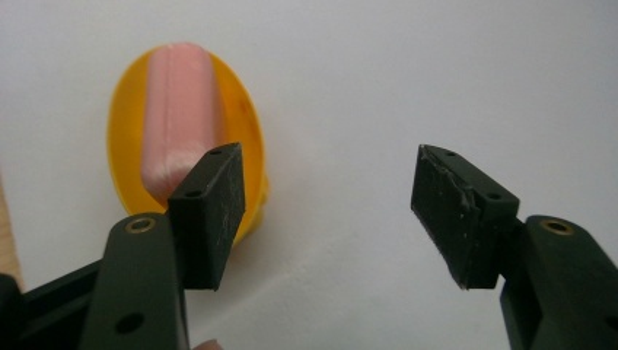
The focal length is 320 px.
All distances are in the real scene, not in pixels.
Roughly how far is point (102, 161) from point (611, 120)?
0.392 metres

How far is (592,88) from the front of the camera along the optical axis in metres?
0.275

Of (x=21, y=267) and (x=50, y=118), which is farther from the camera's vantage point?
(x=50, y=118)

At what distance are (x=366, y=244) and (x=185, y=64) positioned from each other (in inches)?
5.45

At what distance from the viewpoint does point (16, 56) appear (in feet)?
0.796

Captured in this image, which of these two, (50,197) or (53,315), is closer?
(53,315)

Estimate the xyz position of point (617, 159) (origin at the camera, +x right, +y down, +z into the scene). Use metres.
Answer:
(0.238, -0.011, 0.241)

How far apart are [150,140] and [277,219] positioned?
0.093 m

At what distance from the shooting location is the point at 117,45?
0.838ft

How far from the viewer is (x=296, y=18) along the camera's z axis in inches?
11.40

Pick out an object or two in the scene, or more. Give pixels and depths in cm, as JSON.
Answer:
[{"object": "orange dish", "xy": [124, 124], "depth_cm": 16.2}]

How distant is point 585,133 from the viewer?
0.251 m

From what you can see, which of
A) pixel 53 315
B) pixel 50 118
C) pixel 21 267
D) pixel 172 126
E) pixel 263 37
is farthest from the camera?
pixel 263 37

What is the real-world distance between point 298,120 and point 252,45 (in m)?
0.087

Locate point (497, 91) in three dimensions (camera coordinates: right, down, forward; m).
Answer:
(0.162, -0.071, 0.266)

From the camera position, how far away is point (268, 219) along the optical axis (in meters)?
0.195

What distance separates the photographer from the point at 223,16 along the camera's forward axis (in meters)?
0.282

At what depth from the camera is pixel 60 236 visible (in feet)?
0.597
